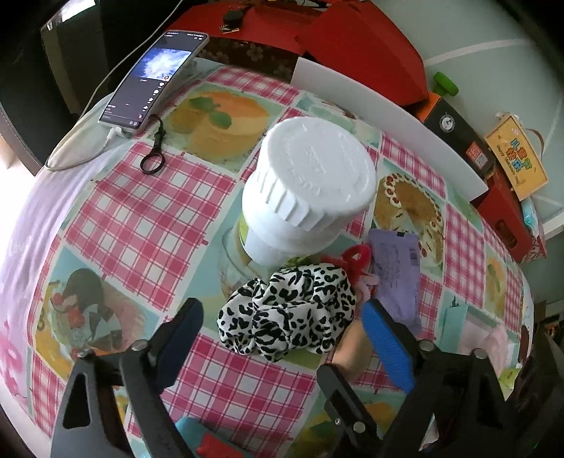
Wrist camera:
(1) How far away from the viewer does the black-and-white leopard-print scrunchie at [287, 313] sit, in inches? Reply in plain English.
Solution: Along the camera's viewing axis, the black-and-white leopard-print scrunchie at [287, 313] is 4.3 inches out.
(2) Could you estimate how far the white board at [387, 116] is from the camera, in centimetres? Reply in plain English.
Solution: The distance between the lens and the white board at [387, 116] is 26.1 centimetres.
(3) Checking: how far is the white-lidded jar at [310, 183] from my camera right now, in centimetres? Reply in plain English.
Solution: The distance between the lens and the white-lidded jar at [310, 183] is 7.4 centimetres.
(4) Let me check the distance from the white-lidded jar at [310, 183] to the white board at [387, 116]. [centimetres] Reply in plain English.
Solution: The segment joining the white-lidded jar at [310, 183] and the white board at [387, 116] has a length of 29.6 centimetres.
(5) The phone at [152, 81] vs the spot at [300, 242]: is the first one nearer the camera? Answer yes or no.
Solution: No
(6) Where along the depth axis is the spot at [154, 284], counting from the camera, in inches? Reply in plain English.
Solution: The estimated depth of the spot at [154, 284] from the camera is 5.4 inches.
